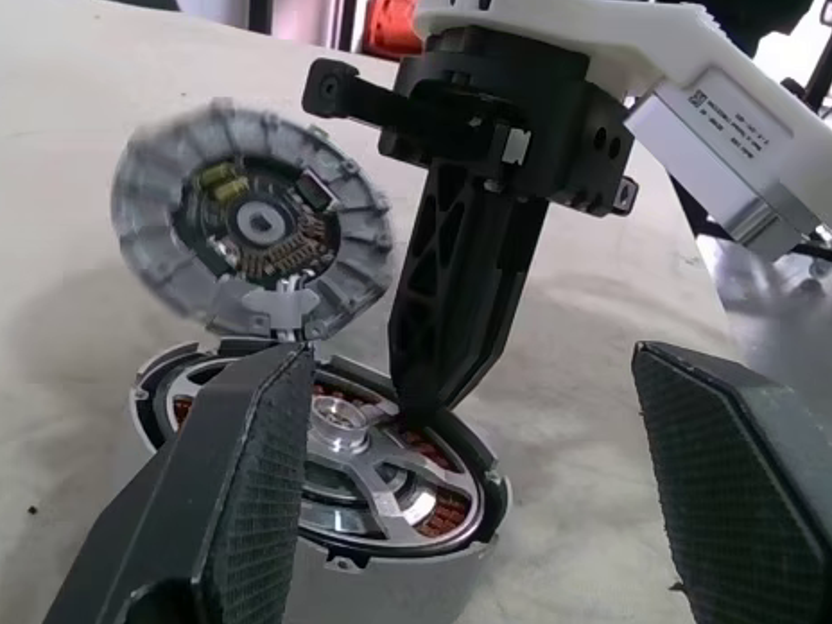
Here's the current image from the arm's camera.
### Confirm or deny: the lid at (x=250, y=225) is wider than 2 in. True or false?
true

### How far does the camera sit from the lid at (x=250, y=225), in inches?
7.7 in

